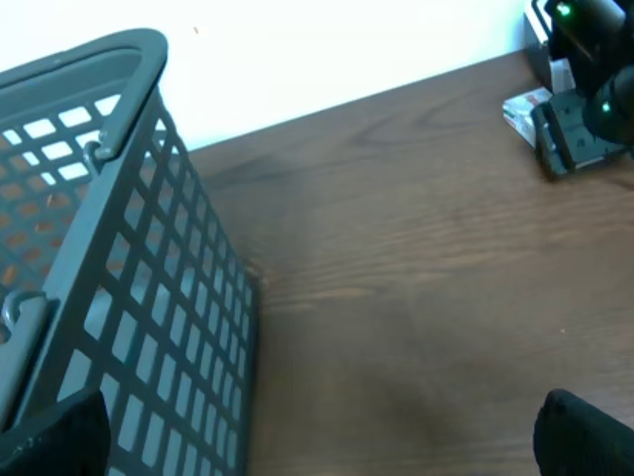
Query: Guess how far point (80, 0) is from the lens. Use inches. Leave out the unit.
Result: 24.3
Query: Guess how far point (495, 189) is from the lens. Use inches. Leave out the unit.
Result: 20.5
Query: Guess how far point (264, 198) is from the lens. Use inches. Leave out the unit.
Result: 25.1
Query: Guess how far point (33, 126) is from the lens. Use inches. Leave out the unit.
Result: 17.3
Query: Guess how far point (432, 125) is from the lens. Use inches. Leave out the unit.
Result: 24.6
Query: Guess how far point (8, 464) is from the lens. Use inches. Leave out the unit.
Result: 2.7
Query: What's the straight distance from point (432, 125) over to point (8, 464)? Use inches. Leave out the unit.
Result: 24.2
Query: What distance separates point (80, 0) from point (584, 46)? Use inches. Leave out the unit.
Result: 22.5
